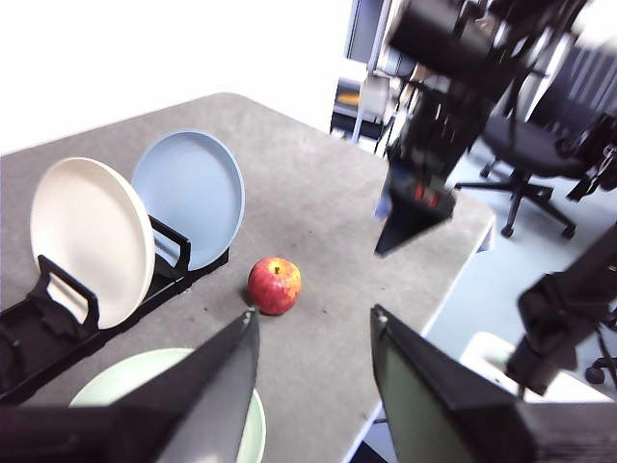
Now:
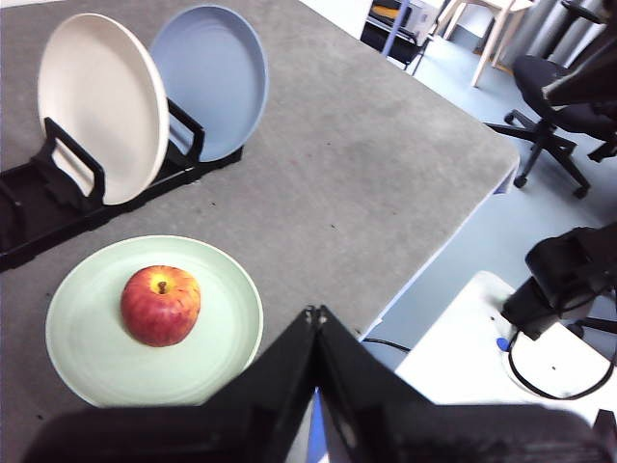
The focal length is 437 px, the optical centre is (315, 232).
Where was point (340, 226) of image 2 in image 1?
[332, 310]
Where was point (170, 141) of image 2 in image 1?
[158, 257]
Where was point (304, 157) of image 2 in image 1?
[288, 249]
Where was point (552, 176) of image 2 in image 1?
[537, 221]
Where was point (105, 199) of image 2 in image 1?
[100, 323]
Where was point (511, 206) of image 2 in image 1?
[502, 258]
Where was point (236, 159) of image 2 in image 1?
[224, 262]
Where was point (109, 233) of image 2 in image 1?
[106, 356]
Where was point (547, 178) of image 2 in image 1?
[532, 225]
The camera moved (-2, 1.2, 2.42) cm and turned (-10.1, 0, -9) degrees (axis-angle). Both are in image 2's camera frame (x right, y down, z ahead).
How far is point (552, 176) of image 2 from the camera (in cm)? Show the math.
In image 1: (537, 221)
Lens distortion: small
Corrected for the turn = (537, 221) rotated by (10.1, 0, 9) degrees = (545, 179)
Disparity in x = 545 - 552 = -7 px, too small to triangulate
Estimated depth ≈ 235.5 cm
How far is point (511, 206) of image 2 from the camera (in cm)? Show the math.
In image 1: (502, 258)
Lens distortion: small
Corrected for the turn = (502, 258) rotated by (10.1, 0, 9) degrees = (502, 210)
Disparity in x = 502 - 511 = -9 px, too small to triangulate
Estimated depth ≈ 207.9 cm
